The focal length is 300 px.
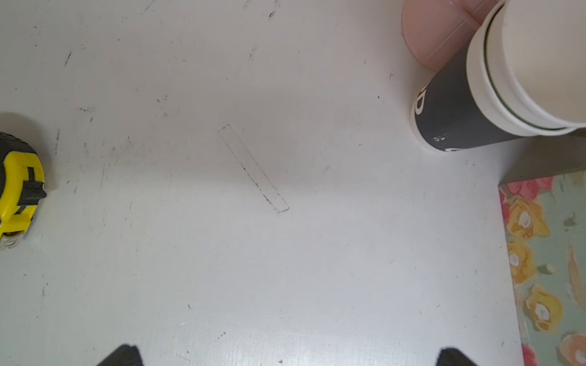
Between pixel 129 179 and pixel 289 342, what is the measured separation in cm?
19.0

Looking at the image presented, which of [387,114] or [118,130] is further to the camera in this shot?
[387,114]

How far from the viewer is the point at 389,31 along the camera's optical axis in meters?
0.305

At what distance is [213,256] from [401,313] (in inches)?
6.93

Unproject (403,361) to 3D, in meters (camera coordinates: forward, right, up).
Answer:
(0.267, 0.099, -0.151)

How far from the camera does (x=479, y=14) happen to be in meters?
0.229

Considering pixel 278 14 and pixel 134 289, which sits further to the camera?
pixel 278 14

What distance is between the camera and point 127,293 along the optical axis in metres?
0.246

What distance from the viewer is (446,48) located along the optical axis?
0.895ft

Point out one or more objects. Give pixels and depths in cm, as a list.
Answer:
- table [232, 64]: 28.1 cm

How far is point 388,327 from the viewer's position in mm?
269

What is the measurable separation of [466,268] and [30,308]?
0.378 metres

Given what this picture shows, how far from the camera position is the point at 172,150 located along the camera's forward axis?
265 millimetres

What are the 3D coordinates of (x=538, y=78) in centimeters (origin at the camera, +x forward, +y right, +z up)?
(17.4, 13.9, 5.5)

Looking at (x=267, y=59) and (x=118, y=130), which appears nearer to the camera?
(x=118, y=130)

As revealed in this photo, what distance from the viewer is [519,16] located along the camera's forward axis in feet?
0.586

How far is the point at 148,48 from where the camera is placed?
0.895ft

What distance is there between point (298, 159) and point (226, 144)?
0.065m
